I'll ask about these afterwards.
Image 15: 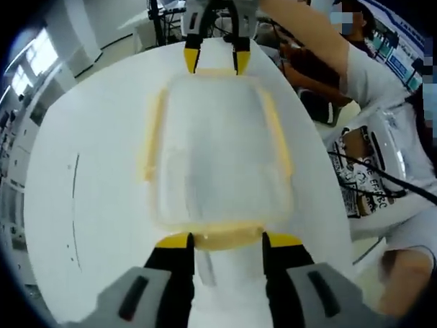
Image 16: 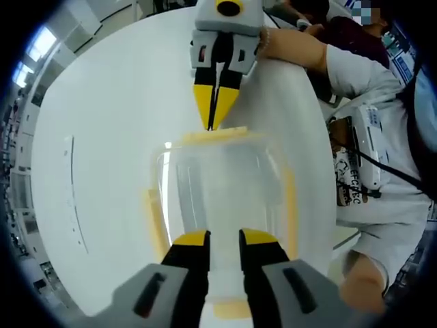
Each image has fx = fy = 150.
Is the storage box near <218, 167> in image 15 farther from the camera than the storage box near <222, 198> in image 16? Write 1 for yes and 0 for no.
1
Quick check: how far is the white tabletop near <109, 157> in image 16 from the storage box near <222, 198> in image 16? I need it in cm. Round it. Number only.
22
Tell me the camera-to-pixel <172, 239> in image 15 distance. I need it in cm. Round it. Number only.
9
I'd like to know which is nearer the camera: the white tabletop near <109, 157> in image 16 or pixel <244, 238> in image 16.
pixel <244, 238> in image 16
